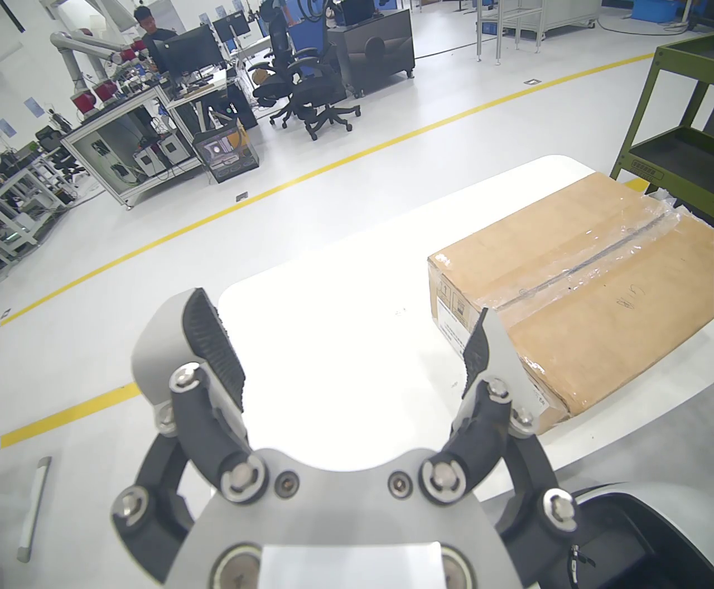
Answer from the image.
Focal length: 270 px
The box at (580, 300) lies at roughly 0.28 meters from the camera.
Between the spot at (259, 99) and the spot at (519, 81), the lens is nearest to the spot at (519, 81).
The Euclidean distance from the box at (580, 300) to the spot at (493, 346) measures 0.27 meters.
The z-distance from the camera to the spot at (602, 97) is 1.98 meters.
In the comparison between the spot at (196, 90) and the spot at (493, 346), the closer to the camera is the spot at (493, 346).
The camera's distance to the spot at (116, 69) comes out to 2.61 meters.
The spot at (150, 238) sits 2.35 meters from the camera.
